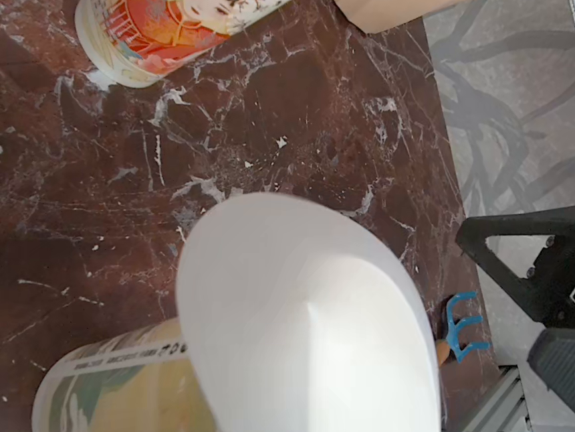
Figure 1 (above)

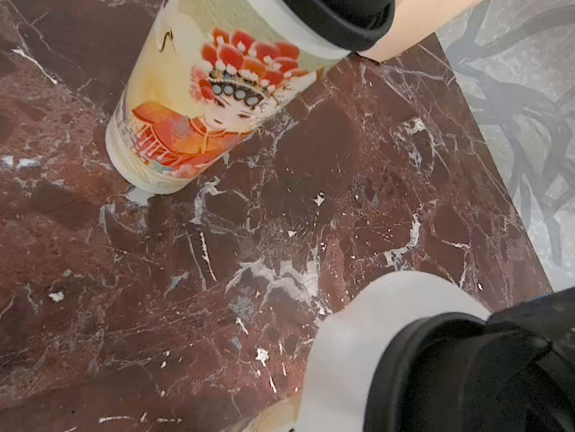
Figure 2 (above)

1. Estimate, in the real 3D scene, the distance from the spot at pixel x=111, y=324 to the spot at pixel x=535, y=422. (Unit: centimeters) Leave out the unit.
20.7
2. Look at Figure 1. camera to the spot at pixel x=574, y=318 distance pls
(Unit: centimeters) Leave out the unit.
24.2
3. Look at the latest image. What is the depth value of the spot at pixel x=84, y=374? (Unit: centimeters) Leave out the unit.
22.9
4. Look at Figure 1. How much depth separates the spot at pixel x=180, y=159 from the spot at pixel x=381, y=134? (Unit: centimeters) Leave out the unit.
22.8
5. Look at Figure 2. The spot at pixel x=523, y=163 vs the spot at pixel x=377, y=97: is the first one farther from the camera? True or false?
true
